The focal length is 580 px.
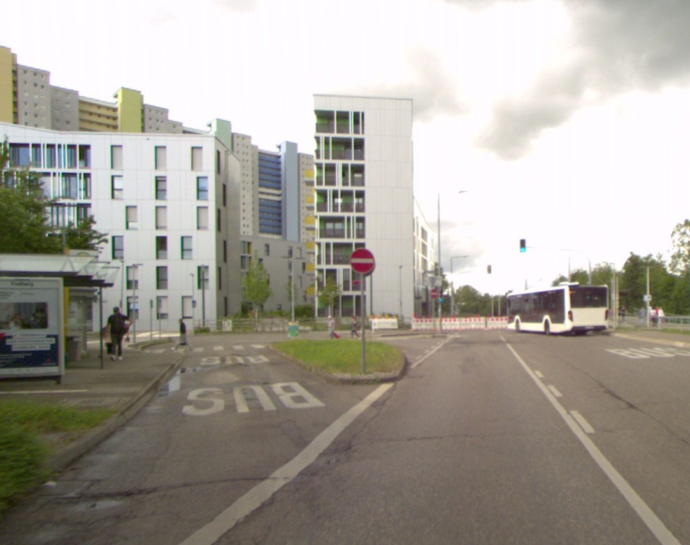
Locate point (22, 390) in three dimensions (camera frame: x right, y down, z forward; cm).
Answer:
(-632, 248, 1339)

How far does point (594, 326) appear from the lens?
29483 millimetres

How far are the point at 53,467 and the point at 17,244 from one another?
12190 millimetres

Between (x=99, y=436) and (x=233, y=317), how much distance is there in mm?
44308

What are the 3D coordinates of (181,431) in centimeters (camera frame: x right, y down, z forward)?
(-231, 239, 920)

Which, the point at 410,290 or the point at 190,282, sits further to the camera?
the point at 410,290

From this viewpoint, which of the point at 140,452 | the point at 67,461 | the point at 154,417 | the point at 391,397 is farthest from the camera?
the point at 391,397

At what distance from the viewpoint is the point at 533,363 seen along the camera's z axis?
1621 centimetres

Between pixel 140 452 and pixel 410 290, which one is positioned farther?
pixel 410 290

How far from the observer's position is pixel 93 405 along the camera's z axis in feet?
36.2

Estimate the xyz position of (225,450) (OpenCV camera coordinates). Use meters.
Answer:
(-1.40, 2.27, 7.63)

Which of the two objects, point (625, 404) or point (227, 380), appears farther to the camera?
point (227, 380)

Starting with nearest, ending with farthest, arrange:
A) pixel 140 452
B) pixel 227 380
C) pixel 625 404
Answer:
pixel 140 452 < pixel 625 404 < pixel 227 380

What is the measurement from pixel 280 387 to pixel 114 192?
167 ft

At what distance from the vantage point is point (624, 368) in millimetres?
13664

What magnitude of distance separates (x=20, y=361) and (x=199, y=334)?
39105 mm

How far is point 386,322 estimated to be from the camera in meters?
54.2

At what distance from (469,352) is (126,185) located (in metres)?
47.9

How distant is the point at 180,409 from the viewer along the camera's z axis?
37.2 ft

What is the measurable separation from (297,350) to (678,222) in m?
59.1

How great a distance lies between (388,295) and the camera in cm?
6318

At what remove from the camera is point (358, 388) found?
1271cm

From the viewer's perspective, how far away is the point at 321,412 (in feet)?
33.1
